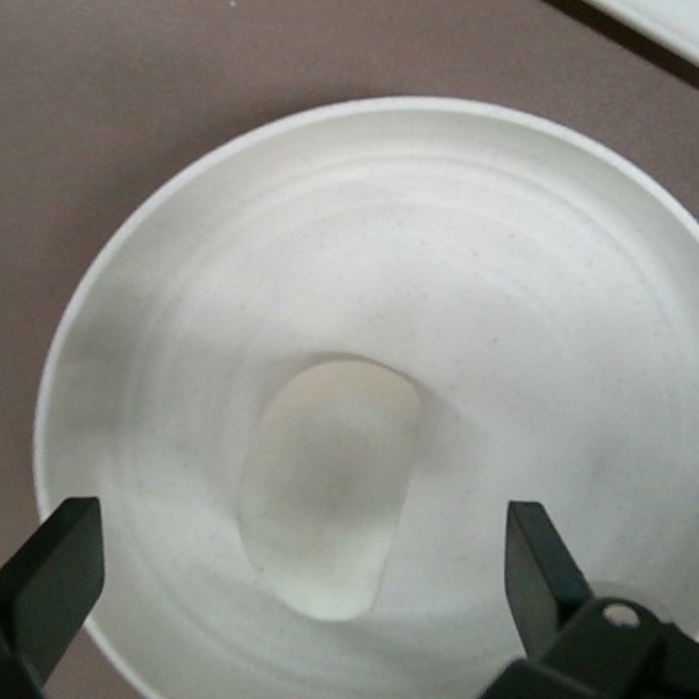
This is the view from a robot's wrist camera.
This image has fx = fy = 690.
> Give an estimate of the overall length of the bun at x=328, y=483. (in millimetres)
69 mm.
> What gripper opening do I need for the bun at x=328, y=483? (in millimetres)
47 mm.
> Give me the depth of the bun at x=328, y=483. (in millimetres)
188 mm.
